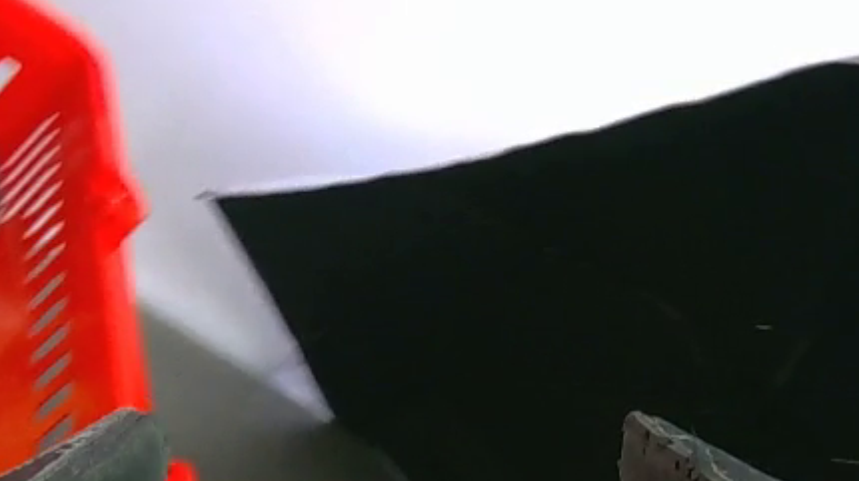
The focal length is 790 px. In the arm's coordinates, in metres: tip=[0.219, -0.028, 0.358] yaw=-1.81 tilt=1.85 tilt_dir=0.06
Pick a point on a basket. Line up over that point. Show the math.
Basket: at (44, 360)
Where the gripper would land: below the image
Offset right in the image: about -0.053 m
Offset up in the image: about 0.149 m
Image right, in the arm's axes = (cos(yaw), sin(yaw)) = (cos(-1.81), sin(-1.81)) = (-0.237, -0.972)
Image up, in the arm's axes = (-sin(yaw), cos(yaw)) = (0.972, -0.237)
Move = offset right * image right + offset up * image up = -0.053 * (-0.237, -0.972) + 0.149 * (0.972, -0.237) = (0.157, 0.016) m
Goal = tip + move = (0.219, -0.028) + (0.157, 0.016) = (0.376, -0.012) m
Distance to move = sqrt(0.157^2 + 0.016^2) = 0.158 m
Lined up before moving (within 0.02 m)? 0.158 >= 0.02, so no
